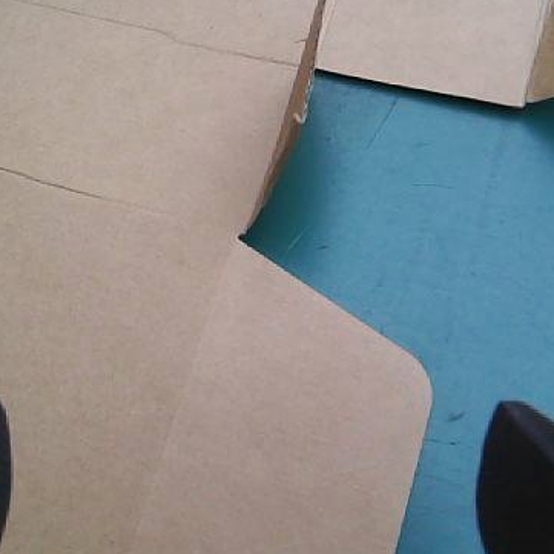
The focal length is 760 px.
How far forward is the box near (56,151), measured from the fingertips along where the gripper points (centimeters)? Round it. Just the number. 27
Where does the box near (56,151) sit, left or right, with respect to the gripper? left
